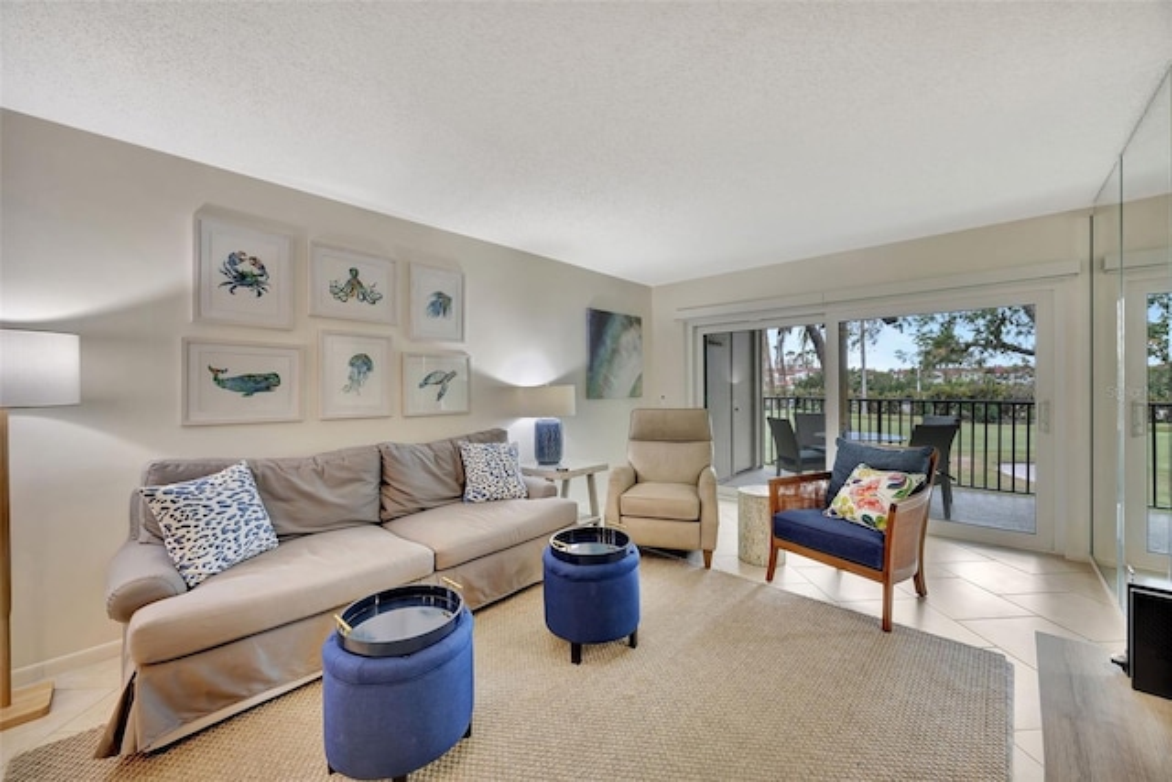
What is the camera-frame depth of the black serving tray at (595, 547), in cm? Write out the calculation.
Opposite edges: (549, 547), (631, 543)
Real size across the line of sight ≈ 40.4 cm
Size in pixels = sqrt((631 - 549)^2 + (547 - 543)^2) = 82 px
Focal length ≈ 470 px
Distance from the camera = focal length * real size / size in pixels = 470 * 40.4 / 82 = 231.6 cm
